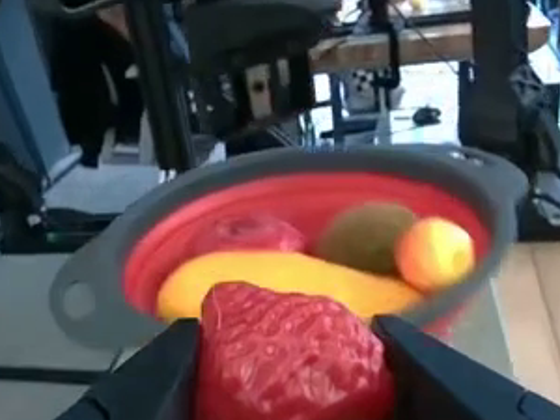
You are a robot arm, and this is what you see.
Question: Is the width of the small orange at pixel x=435, y=251 shorter than 0.01 meters? Return JSON.
Answer: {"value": false}

Question: If the small orange at pixel x=435, y=251 were picked up and set down at the strawberry at pixel x=288, y=374, which way would it have moved across the image: left or right? Return JSON.
Answer: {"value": "left"}

Question: To get to the strawberry at pixel x=288, y=374, must the red bowl at pixel x=467, y=195 move right or left in the picture? Return JSON.
Answer: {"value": "left"}

Question: Which way along the image's horizontal axis does the red bowl at pixel x=467, y=195 need to go to meet the brown kiwi? Reply with left or right. Return JSON.
Answer: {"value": "left"}

Question: Is the brown kiwi closer to the camera than the strawberry at pixel x=288, y=374? Answer closer if so, farther if not. Return JSON.
Answer: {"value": "farther"}

Question: The small orange at pixel x=435, y=251 stays put; to reach it, must the strawberry at pixel x=288, y=374 move farther from the camera or closer to it? Return JSON.
Answer: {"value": "farther"}

Question: Down or up in the picture: which way must the strawberry at pixel x=288, y=374 go to end up at the small orange at pixel x=435, y=251? Return JSON.
Answer: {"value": "up"}

Question: The red bowl at pixel x=467, y=195 is the target. Does the strawberry at pixel x=288, y=374 need to go farther from the camera or closer to it to reach it? Answer with one word. Return JSON.
Answer: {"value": "farther"}

